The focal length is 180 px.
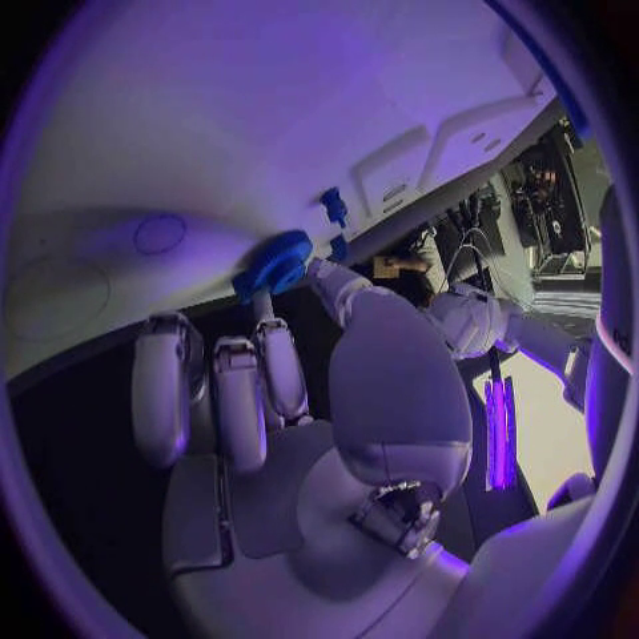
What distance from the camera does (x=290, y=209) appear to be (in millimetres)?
106

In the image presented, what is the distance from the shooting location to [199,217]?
0.064 metres

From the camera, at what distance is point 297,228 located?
0.138 meters

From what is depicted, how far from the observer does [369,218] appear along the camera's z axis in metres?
0.203

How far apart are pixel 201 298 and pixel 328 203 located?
0.132m

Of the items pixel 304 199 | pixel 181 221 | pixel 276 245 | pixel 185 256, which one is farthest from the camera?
pixel 276 245

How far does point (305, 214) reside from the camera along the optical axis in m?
0.123

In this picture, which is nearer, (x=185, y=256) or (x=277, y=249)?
(x=185, y=256)

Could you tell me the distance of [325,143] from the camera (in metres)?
0.062

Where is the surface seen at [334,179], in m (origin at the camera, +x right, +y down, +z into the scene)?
(0.012, -0.069, 0.097)

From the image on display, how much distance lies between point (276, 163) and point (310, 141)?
0.051ft

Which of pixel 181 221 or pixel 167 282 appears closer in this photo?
pixel 181 221

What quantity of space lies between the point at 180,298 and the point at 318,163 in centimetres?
12.9

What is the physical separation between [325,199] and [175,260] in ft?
0.317

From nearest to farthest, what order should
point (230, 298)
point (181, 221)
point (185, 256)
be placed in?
point (181, 221)
point (185, 256)
point (230, 298)

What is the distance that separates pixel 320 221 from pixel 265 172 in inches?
3.56

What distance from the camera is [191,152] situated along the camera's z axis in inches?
1.39

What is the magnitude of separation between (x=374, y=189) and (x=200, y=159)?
11.9 cm

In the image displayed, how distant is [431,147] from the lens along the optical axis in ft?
0.294

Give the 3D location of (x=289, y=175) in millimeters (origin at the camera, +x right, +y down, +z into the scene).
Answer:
(-12, -54, 73)

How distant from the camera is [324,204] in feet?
0.372

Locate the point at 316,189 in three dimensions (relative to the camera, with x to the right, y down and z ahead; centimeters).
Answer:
(0.1, -6.3, 9.8)
